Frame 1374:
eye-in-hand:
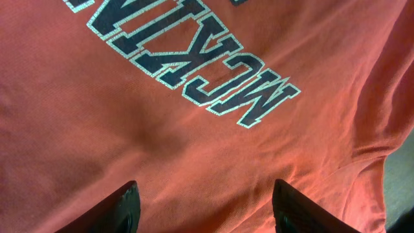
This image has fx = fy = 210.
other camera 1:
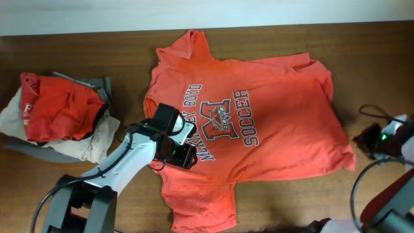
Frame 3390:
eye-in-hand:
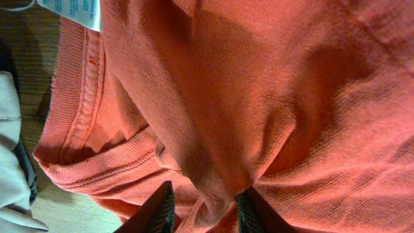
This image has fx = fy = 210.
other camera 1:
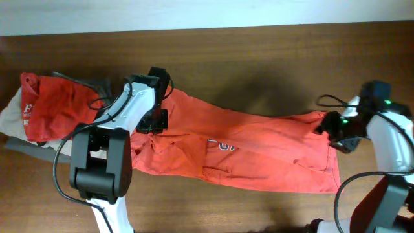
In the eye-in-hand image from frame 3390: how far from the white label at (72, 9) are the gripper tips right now 97 mm
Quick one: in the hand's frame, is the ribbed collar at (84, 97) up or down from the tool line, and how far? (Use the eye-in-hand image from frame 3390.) Up by 33 mm
